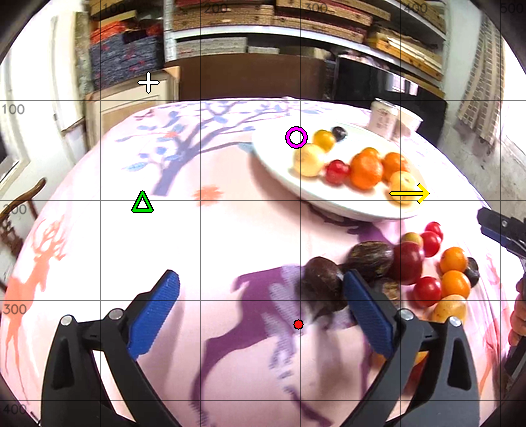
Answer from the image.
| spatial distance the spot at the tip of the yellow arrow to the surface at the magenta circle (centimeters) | 22 |
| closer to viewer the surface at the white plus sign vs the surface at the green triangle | surface at the green triangle |
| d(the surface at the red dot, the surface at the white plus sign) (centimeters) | 124 |
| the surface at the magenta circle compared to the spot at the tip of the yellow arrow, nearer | spot at the tip of the yellow arrow |
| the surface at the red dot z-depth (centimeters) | 13 |
